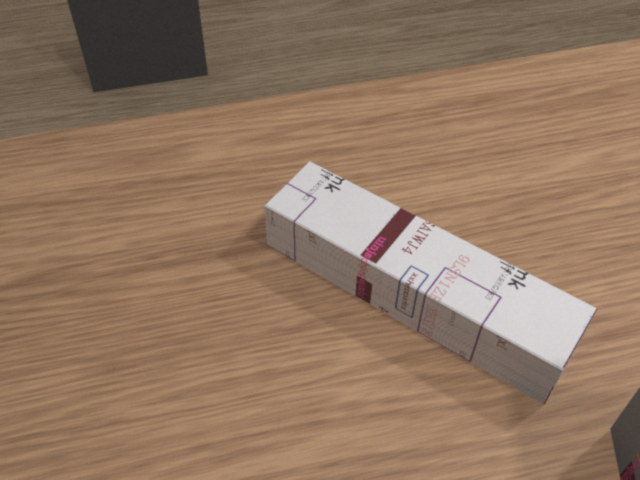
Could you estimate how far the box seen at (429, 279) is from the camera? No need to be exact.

423 millimetres

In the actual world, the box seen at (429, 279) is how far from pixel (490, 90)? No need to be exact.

227 millimetres

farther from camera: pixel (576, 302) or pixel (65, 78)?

Pixel (65, 78)

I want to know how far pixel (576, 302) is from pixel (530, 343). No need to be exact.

40 millimetres

